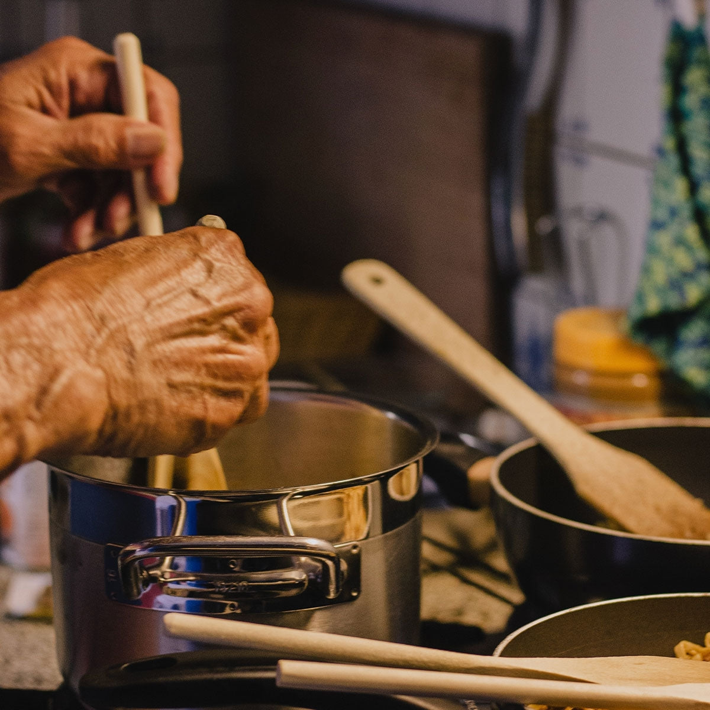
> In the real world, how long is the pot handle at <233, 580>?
Estimated 11.1 centimeters.
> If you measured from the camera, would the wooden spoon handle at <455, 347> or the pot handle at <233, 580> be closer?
Closer: the pot handle
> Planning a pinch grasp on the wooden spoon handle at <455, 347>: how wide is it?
Roughly 2.2 centimeters.
